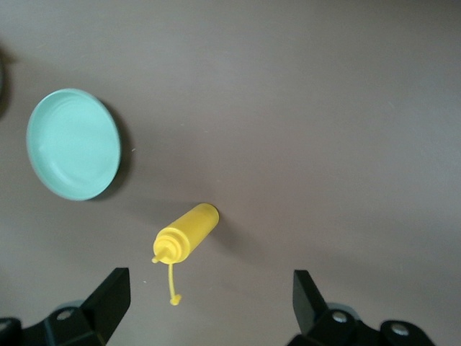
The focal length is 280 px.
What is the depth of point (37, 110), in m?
0.508
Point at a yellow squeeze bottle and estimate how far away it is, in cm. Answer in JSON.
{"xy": [176, 241], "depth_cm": 34.4}
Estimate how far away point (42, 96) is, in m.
0.531
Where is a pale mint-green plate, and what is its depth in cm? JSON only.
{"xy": [73, 133], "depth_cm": 51.9}
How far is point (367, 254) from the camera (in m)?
0.426
